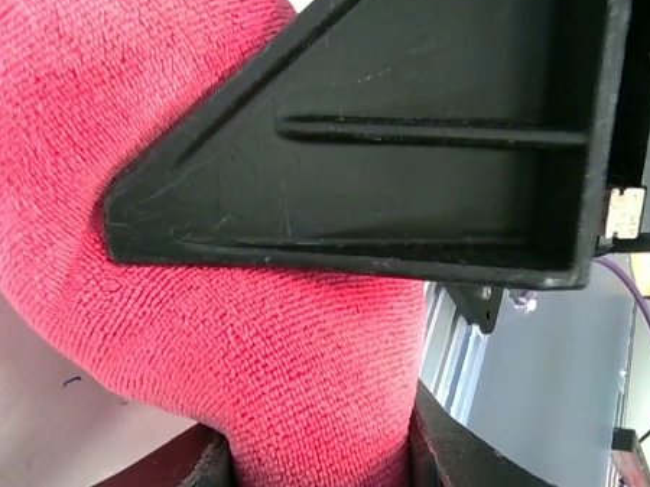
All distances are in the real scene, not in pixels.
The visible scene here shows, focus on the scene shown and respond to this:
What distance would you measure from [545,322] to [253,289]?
457 mm

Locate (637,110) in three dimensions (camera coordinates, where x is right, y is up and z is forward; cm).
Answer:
(5.6, 2.4, 9.8)

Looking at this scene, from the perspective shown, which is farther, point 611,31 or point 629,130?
point 629,130

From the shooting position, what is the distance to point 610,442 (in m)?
0.699

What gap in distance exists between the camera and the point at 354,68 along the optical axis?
90mm

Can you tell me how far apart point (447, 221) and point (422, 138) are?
0.048 ft

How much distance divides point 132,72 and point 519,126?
6.1 centimetres

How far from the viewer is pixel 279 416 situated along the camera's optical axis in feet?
0.299

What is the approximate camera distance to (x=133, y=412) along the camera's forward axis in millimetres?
172

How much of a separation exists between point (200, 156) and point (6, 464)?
105 mm

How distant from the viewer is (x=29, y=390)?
14.9cm

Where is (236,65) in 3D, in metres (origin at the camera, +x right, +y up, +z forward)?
(-0.014, 0.029, 0.095)

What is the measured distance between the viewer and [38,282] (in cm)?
9.4

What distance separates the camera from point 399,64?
0.294 feet

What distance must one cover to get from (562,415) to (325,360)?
0.512 meters

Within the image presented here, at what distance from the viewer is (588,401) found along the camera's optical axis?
0.613 m

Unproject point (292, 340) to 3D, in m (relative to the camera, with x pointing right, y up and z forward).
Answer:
(-0.005, -0.016, 0.092)

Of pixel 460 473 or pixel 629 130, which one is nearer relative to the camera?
pixel 460 473

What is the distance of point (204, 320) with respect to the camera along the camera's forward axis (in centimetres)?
9.2

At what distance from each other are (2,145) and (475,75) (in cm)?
7.4
